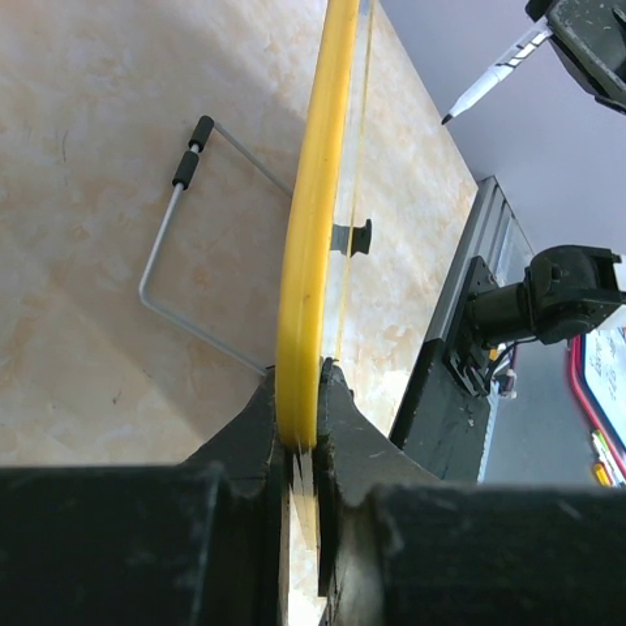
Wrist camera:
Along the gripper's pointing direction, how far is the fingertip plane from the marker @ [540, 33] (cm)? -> 20cm
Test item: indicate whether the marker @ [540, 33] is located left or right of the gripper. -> right
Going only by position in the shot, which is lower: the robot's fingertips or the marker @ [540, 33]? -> the robot's fingertips
